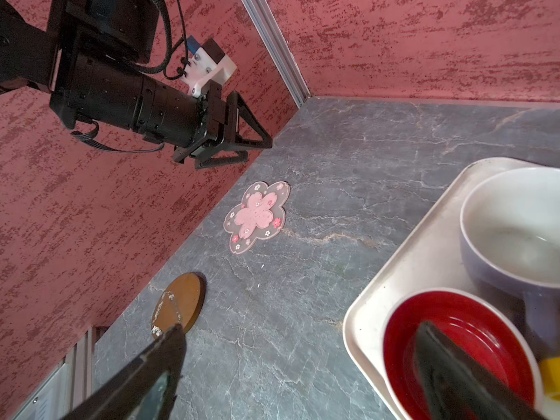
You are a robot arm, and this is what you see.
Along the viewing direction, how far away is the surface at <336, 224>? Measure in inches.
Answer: Roughly 13.6 in.
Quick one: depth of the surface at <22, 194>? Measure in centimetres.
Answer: Roughly 42.7 cm.
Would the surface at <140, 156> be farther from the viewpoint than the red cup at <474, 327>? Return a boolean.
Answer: True
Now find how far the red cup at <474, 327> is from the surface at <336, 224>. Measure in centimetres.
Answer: Roughly 20.2 cm.
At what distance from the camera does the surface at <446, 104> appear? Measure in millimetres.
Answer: Roughly 352 mm.
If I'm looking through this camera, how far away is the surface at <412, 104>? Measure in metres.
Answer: Roughly 0.392 m.
